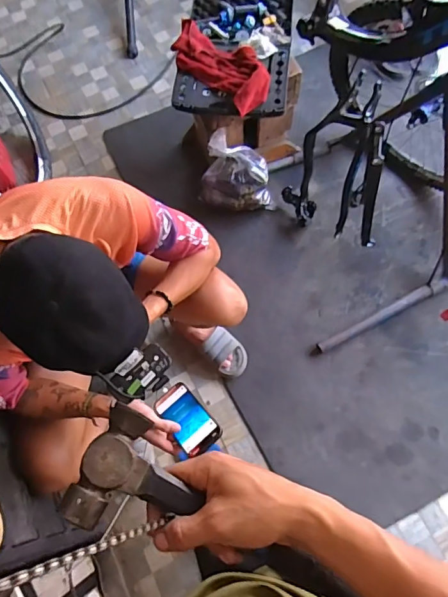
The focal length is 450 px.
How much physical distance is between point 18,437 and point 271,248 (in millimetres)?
955

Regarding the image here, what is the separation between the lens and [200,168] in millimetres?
1653

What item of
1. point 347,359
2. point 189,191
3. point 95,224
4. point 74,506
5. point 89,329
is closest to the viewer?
point 74,506

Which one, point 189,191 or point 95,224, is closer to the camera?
point 95,224

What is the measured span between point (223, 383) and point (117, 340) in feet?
2.581

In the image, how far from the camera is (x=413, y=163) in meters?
1.613

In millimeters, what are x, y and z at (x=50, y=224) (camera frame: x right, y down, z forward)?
(-286, -122, 751)

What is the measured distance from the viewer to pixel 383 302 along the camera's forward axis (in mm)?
1483

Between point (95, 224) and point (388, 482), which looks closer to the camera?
point (95, 224)

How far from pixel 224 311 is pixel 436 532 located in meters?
0.868

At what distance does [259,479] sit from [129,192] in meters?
0.590

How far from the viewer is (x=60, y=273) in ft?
1.816

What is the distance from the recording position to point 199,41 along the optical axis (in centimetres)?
129.8

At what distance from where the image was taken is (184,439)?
2.797 ft

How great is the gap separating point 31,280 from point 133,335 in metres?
0.179

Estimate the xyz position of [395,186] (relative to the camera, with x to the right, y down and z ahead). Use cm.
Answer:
(61.1, -39.7, 161.7)

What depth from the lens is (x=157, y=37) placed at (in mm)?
1906

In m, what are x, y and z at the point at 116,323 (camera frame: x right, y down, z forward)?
(-0.148, 0.035, 0.629)

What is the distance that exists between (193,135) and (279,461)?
116.6cm

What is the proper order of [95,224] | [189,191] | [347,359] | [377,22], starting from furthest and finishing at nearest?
1. [189,191]
2. [347,359]
3. [377,22]
4. [95,224]

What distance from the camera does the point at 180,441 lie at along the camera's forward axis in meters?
0.851

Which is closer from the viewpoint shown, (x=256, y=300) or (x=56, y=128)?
(x=256, y=300)

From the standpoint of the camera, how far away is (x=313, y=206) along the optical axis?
1.542 meters
